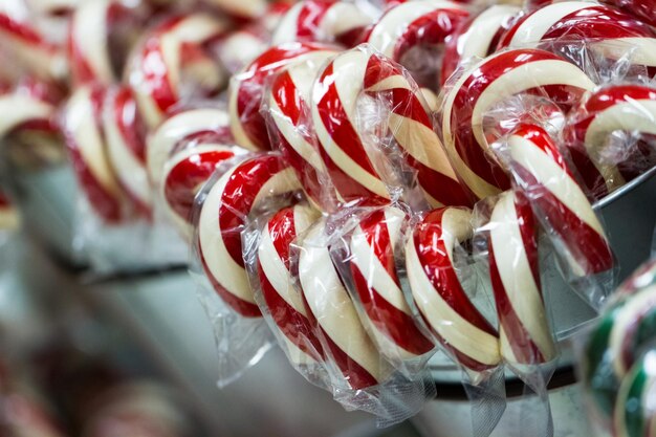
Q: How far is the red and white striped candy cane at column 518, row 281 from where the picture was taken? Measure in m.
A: 0.413 m
